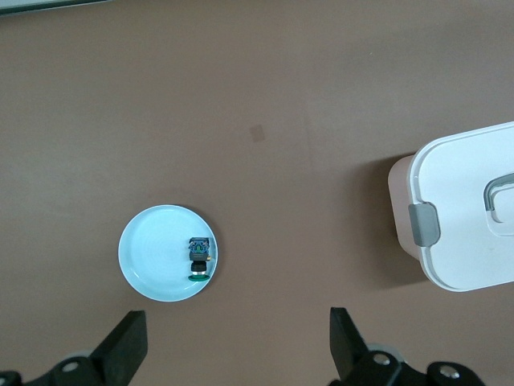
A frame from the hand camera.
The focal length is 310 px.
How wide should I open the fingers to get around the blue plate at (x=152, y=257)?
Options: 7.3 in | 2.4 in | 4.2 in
7.3 in
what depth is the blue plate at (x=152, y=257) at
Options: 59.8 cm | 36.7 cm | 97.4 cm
59.8 cm
